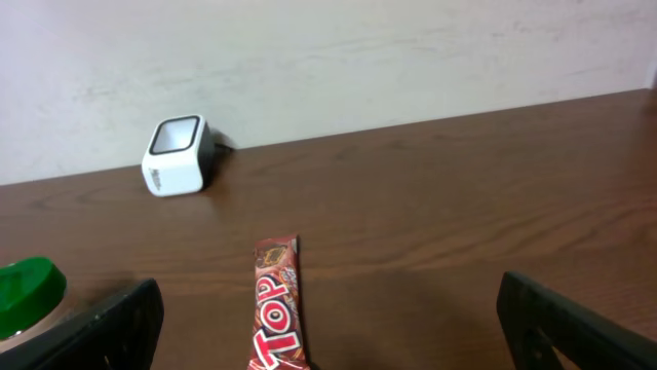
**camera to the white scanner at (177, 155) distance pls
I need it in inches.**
About 18.9 in

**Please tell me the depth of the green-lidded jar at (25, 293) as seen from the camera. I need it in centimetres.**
About 24.4 cm

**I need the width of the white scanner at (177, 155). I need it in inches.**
About 3.9 in

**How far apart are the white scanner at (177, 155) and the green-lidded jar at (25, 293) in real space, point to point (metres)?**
About 0.266 m

